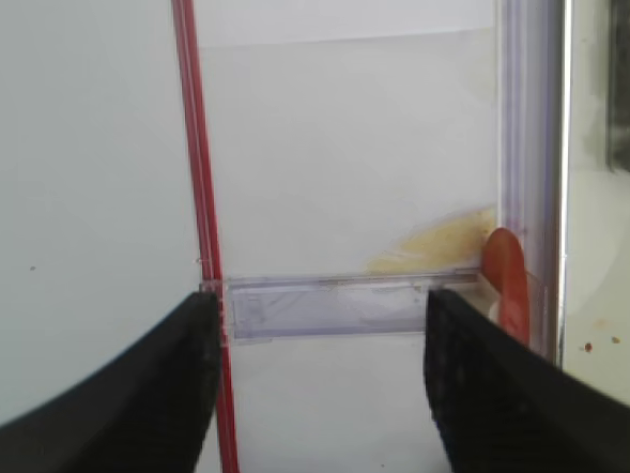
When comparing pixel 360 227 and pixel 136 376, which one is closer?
pixel 136 376

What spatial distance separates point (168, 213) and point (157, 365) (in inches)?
8.42

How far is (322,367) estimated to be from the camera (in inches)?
12.21

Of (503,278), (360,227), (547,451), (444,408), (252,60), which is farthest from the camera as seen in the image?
(360,227)

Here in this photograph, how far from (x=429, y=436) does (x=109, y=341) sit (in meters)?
0.20

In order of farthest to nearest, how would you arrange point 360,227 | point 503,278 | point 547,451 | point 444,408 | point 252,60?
point 360,227
point 252,60
point 503,278
point 444,408
point 547,451

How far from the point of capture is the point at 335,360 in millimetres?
309

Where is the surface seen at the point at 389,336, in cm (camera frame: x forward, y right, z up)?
(30.4, 4.3, -5.7)

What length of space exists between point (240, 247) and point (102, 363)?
0.356ft

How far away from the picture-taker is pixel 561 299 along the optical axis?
11.28 inches

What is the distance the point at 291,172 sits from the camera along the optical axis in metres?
0.28

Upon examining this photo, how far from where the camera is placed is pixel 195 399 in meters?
0.10

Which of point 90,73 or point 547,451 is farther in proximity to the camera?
point 90,73

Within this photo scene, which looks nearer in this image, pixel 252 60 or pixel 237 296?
pixel 252 60

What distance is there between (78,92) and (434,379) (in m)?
0.24

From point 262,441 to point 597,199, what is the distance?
0.771 ft

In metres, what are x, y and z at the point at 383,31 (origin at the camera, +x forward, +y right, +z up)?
(0.262, 0.035, 0.104)

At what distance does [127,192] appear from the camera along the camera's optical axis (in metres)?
0.29

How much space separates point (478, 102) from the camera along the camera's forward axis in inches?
10.61

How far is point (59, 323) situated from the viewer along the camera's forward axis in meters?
0.31

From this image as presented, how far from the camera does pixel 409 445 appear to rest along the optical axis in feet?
1.05

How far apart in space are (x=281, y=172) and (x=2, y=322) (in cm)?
18.4

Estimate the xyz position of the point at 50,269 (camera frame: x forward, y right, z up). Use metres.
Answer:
(0.299, -0.148, -0.018)
